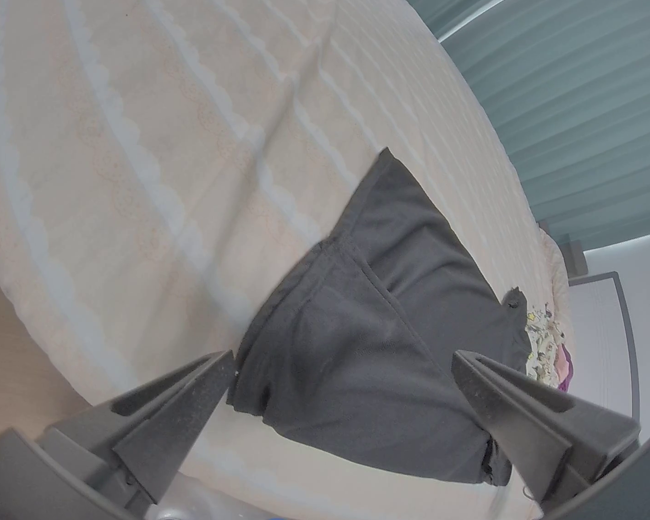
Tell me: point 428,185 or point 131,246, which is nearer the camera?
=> point 131,246
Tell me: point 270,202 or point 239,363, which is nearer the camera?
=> point 239,363
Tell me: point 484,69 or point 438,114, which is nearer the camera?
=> point 438,114
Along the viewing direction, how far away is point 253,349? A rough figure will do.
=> 5 in
